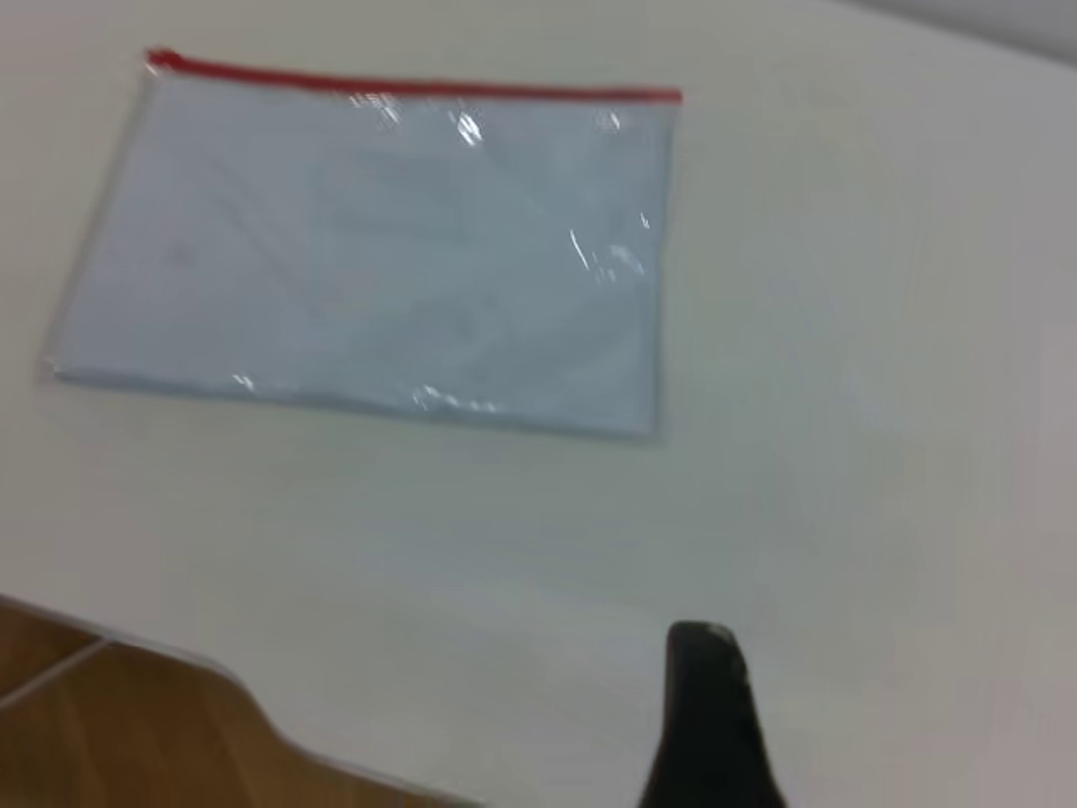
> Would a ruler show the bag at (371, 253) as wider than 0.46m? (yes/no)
No.
